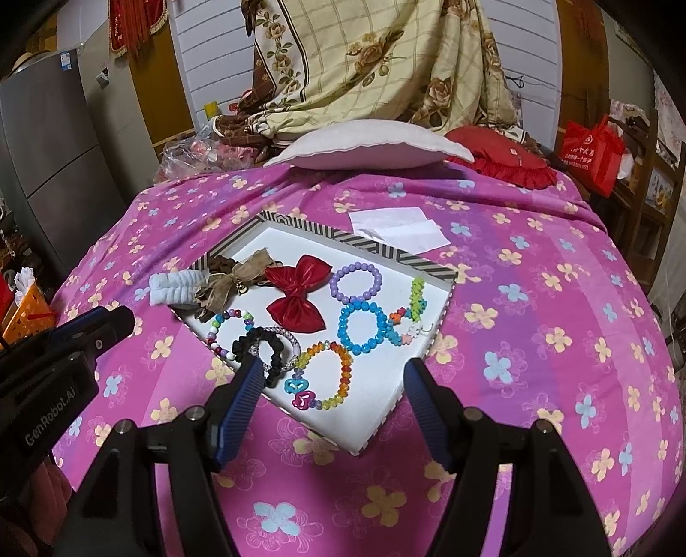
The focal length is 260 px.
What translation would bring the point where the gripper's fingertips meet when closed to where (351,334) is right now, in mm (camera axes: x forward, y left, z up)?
(157, -22, -9)

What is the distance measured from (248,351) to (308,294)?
0.107 meters

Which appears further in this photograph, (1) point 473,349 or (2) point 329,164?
(2) point 329,164

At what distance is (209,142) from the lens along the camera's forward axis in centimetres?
81.7

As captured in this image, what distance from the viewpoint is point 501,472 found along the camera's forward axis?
159mm

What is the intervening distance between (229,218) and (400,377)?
0.459 m

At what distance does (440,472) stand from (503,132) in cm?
108.0

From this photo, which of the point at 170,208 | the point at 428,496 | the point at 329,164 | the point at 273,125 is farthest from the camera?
the point at 273,125

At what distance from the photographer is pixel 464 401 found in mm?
216

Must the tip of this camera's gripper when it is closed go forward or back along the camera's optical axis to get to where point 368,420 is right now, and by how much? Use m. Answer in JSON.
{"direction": "forward", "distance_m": 0.091}

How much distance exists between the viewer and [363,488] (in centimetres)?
17.8

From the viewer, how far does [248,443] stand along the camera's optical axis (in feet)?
0.704

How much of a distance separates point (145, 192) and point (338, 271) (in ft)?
2.764

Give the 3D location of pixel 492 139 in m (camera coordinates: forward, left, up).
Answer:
(0.530, -0.445, 0.423)

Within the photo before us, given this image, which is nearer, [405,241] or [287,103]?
[405,241]

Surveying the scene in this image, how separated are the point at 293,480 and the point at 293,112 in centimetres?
99.3

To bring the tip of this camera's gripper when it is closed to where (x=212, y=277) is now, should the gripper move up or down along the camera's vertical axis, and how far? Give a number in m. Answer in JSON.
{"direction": "up", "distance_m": 0.058}

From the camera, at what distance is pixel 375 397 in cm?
23.5

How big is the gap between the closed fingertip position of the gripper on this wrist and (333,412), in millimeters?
126

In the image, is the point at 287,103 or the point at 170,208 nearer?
the point at 170,208

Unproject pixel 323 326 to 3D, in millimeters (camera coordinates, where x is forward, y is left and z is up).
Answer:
(290, 8, -37)

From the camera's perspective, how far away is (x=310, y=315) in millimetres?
293

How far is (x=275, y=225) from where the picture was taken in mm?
437

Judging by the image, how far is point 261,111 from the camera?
82.7cm

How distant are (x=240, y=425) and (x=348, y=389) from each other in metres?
0.173

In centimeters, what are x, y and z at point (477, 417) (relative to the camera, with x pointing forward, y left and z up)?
(7.0, -4.9, -4.2)

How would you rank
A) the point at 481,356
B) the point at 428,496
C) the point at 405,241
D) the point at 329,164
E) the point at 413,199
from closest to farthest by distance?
1. the point at 428,496
2. the point at 481,356
3. the point at 405,241
4. the point at 413,199
5. the point at 329,164
